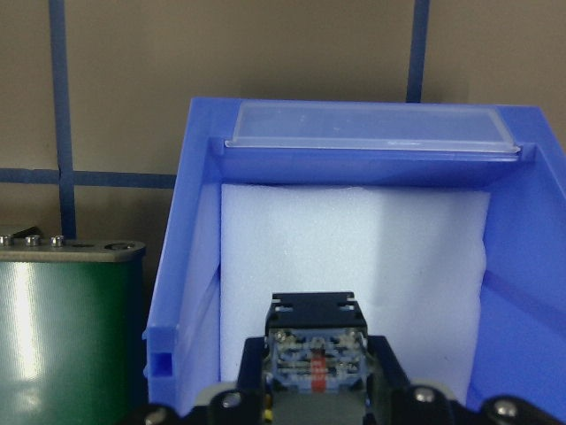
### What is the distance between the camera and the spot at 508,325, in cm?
24.5 centimetres.

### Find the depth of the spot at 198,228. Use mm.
191 millimetres.

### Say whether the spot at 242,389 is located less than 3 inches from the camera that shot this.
No.

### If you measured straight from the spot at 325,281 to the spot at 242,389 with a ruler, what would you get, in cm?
15.6 centimetres.

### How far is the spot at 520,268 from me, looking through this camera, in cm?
23.4 centimetres.

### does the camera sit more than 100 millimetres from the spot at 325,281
Yes.

